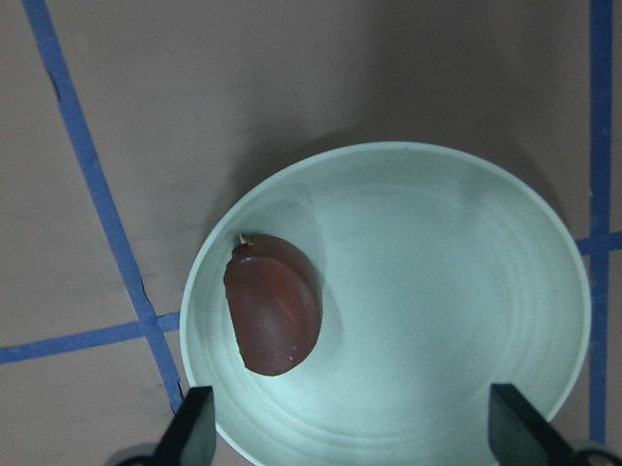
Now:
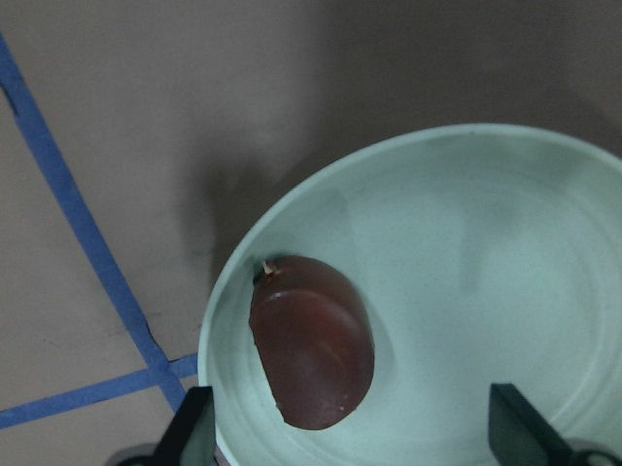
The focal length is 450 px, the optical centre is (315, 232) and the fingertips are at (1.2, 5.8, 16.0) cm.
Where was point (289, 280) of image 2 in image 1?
[258, 249]
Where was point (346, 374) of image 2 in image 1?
[296, 330]
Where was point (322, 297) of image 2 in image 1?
[282, 265]
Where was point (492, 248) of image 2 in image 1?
[427, 245]
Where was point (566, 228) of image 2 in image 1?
[487, 235]
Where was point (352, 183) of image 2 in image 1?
[316, 180]
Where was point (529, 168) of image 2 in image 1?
[457, 183]
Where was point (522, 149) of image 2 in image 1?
[450, 167]
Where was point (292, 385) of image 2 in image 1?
[252, 334]
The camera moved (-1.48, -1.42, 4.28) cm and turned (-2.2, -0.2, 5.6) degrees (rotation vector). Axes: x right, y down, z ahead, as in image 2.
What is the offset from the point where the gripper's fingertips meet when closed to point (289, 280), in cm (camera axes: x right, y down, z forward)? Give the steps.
Same point in image 1: (258, 249)
Lens distortion: small
Without the rotation = (258, 249) rotated by (2.2, 0.2, -5.6) degrees = (261, 237)
Parallax in y = 237 - 280 = -43 px
Pixels from centre = 237 - 232 = 5 px
Depth = (focal length * move down - pixels from centre * move ahead) / parallax = (450 * (-1.42) - 5 * 4.28) / (-43) = (-639 - 21.4) / (-43) = -660.4 / (-43) = 15.4 cm
Right of the camera = (x - centre x) * depth / focal length = (289 - 315) * 15.4 / 450 = -0.9 cm
Down from the camera = (y - centre y) * depth / focal length = (280 - 232) * 15.4 / 450 = 1.6 cm
From the fingertips = (right, down, depth) - fingertips = (-0.9, 1.6, 15.4) - (1.2, 5.8, 16.0) = (-2.1, -4.2, -0.6) cm
Between the fingers? no
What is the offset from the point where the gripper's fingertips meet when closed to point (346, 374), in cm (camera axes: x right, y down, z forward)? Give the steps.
Same point in image 1: (296, 330)
Lens distortion: small
Without the rotation = (296, 330) rotated by (2.2, 0.2, -5.6) degrees = (306, 313)
Parallax in y = 313 - 374 = -61 px
Pixels from centre = 313 - 232 = 81 px
Depth = (focal length * move down - pixels from centre * move ahead) / parallax = (450 * (-1.42) - 81 * 4.28) / (-61) = (-639 - 346.68) / (-61) = -985.68 / (-61) = 16.2 cm
Right of the camera = (x - centre x) * depth / focal length = (346 - 315) * 16.2 / 450 = 1.1 cm
Down from the camera = (y - centre y) * depth / focal length = (374 - 232) * 16.2 / 450 = 5.1 cm
From the fingertips = (right, down, depth) - fingertips = (1.1, 5.1, 16.2) - (1.2, 5.8, 16.0) = (-0.1, -0.7, 0.2) cm
Between the fingers? yes
